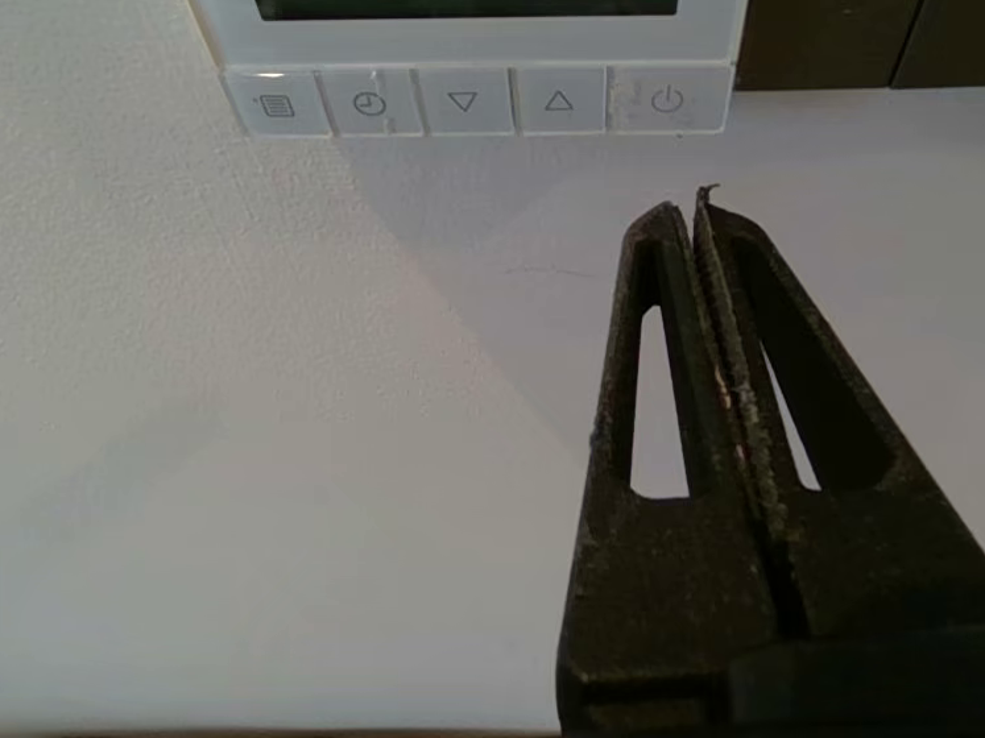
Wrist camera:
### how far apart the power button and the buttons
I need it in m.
0.035

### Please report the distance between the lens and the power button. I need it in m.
0.146

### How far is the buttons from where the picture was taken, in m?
0.148

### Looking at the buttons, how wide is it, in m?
0.016

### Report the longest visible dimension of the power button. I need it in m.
0.020

